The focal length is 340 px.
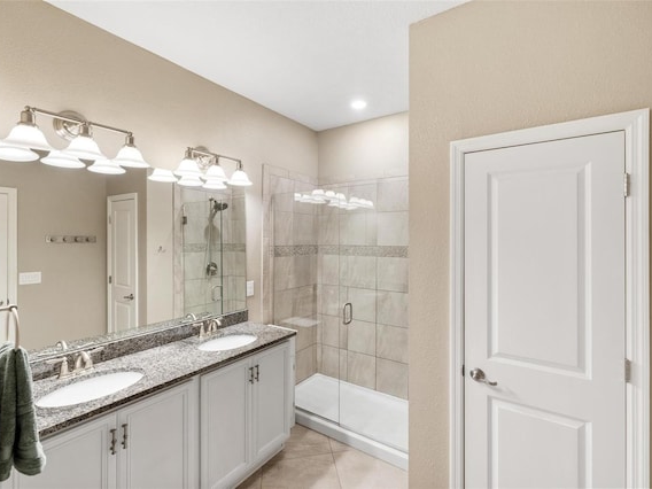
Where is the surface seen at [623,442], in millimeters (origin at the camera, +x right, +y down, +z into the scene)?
(1156, 767, 1263)

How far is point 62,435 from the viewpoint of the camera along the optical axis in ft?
4.33

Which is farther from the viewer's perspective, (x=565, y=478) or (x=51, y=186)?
(x=51, y=186)

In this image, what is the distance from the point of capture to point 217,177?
2.47m

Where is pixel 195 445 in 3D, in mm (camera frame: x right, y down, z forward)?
(-691, 1072, 1809)

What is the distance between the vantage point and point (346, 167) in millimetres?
3405

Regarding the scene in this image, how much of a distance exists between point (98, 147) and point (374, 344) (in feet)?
8.49

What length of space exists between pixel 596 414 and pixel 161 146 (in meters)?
2.70

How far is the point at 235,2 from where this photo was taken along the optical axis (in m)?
1.69

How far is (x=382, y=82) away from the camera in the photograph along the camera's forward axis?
2466mm

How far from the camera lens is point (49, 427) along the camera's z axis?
1.24 metres

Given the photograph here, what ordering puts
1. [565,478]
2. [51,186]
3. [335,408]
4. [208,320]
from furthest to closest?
[335,408], [208,320], [51,186], [565,478]

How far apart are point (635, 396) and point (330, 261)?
243cm

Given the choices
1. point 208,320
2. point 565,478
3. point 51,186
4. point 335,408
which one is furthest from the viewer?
point 335,408

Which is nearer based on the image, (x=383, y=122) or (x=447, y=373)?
(x=447, y=373)

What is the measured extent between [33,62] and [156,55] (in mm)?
694

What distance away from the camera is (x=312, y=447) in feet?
8.47

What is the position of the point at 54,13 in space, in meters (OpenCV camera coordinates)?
(-1.39, -1.19, 1.76)

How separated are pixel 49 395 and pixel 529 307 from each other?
2149 mm

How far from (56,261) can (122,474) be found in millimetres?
1082

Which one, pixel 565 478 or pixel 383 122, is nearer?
pixel 565 478

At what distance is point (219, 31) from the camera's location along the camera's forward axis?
1916 mm

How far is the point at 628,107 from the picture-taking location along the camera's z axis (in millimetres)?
1261
